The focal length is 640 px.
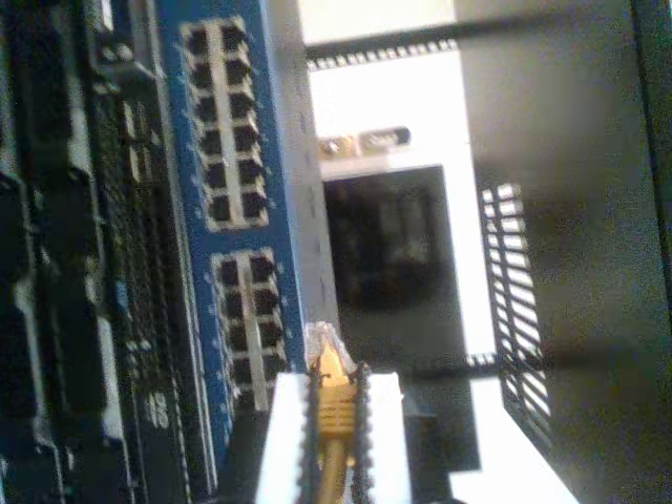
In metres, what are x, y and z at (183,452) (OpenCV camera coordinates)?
(-0.064, 0.081, 0.258)

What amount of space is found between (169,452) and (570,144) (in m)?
0.25

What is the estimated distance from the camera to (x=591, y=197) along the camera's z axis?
32.7 centimetres

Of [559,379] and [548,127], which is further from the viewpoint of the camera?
[559,379]

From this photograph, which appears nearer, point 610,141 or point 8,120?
point 8,120

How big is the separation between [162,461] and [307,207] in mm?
143

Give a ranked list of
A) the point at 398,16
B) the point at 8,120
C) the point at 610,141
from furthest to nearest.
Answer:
the point at 398,16
the point at 610,141
the point at 8,120

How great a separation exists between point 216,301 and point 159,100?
0.279ft

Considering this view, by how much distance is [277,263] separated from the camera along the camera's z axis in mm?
266

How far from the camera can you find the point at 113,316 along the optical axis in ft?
0.83

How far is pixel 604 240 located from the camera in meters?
0.32

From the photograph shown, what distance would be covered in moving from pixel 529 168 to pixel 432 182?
0.993 ft

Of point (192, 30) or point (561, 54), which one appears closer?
point (192, 30)

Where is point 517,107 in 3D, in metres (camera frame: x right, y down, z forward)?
(0.122, -0.100, 0.451)

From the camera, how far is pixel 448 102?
28.23 inches

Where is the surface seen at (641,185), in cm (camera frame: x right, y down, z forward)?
(12.4, -2.7, 26.9)

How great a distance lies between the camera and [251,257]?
0.872 ft

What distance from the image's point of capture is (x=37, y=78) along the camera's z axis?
10.02 inches

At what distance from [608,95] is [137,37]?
0.20 metres

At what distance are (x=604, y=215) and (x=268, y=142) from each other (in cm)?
16.8

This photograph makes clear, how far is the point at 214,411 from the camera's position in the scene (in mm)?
265

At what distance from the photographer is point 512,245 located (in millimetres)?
518

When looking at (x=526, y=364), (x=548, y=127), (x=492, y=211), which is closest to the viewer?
(x=548, y=127)
